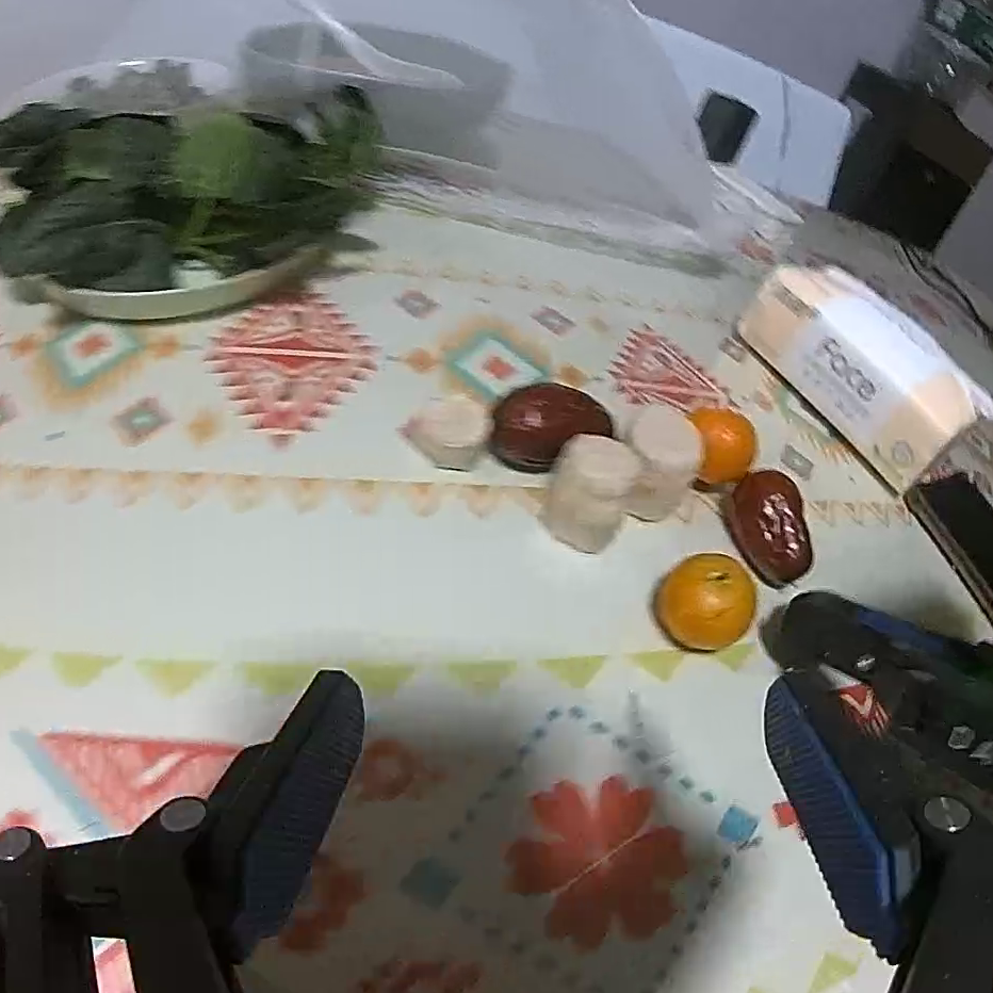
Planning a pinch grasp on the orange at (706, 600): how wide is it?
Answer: About 1.3 inches
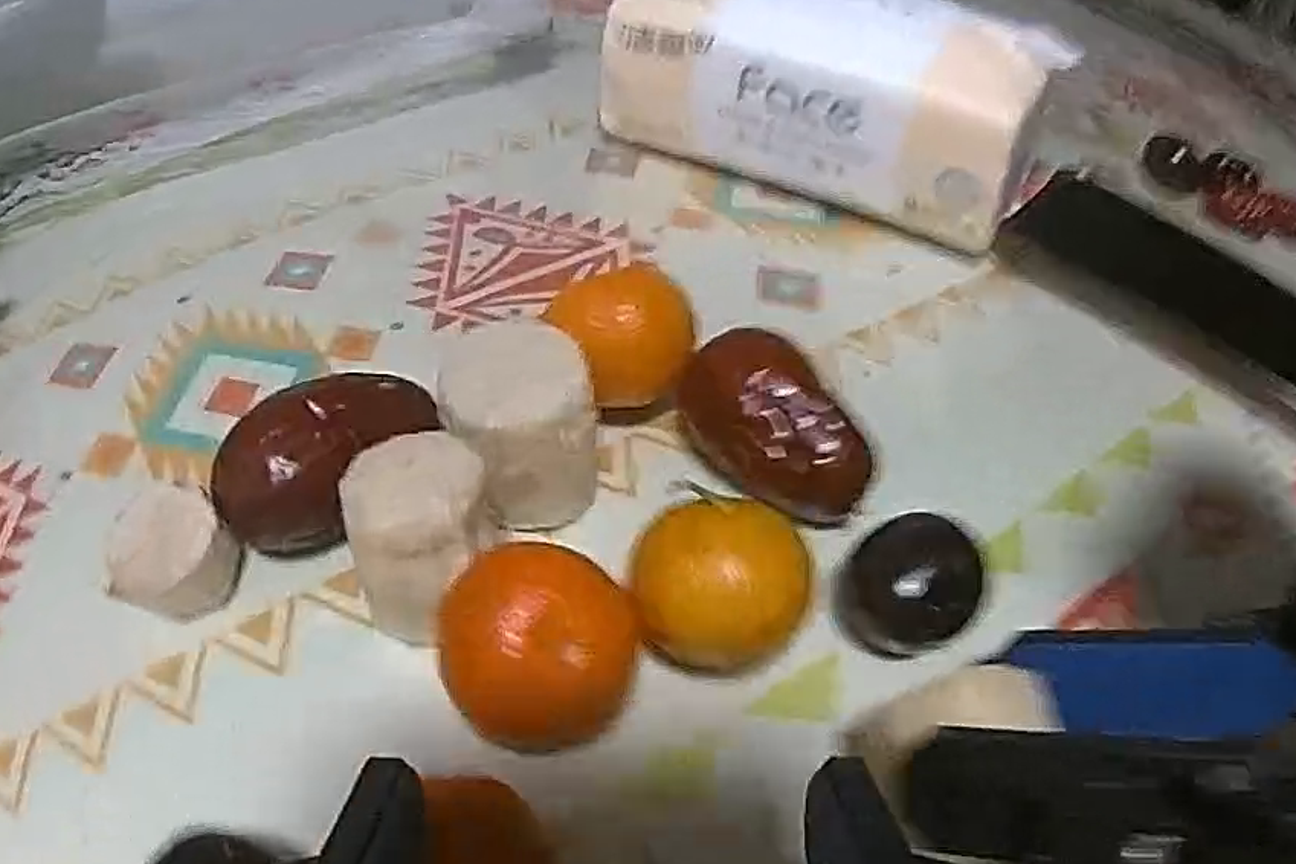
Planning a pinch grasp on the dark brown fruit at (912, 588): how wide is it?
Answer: About 1.2 inches
